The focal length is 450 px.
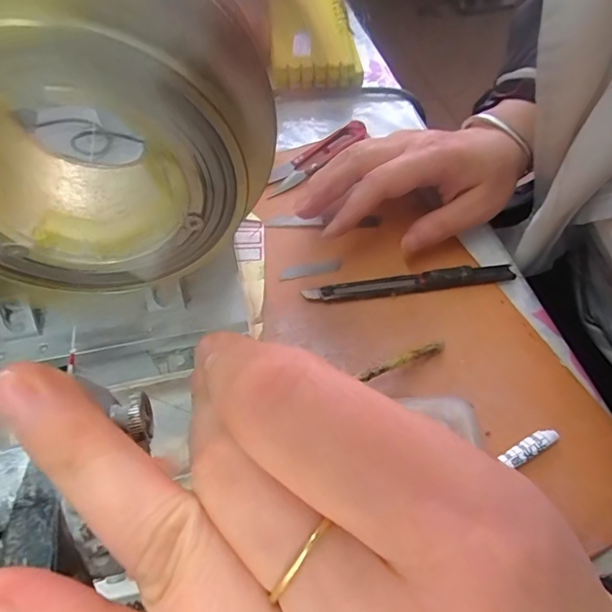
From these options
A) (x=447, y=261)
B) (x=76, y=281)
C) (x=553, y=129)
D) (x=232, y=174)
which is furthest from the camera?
(x=447, y=261)

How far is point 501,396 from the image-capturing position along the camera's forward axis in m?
0.254

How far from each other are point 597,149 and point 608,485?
0.548 feet

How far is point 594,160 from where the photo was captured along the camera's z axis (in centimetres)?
22.8

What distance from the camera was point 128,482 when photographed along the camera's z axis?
84 millimetres

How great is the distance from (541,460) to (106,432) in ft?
0.731

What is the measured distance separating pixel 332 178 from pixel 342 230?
36 mm

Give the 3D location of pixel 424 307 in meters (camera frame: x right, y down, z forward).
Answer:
(0.075, 0.001, 0.286)

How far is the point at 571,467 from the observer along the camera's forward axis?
9.09 inches

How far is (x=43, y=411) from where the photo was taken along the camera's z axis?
0.281 feet

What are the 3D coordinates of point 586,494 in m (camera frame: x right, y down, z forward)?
(0.139, 0.093, 0.223)

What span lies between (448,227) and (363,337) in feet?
0.296

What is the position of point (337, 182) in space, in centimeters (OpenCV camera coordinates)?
(2.0, -7.8, 28.5)

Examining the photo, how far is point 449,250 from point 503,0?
211.5 centimetres

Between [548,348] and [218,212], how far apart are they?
0.217 metres

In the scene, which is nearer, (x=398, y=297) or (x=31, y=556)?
(x=31, y=556)

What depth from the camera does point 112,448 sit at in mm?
87

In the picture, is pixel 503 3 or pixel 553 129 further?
pixel 503 3

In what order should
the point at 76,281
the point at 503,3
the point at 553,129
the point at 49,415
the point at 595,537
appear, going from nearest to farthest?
the point at 49,415 < the point at 76,281 < the point at 595,537 < the point at 553,129 < the point at 503,3

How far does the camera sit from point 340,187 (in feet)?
0.938

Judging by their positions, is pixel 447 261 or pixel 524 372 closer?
pixel 524 372

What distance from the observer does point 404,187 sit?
281mm

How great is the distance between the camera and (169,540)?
0.268 feet
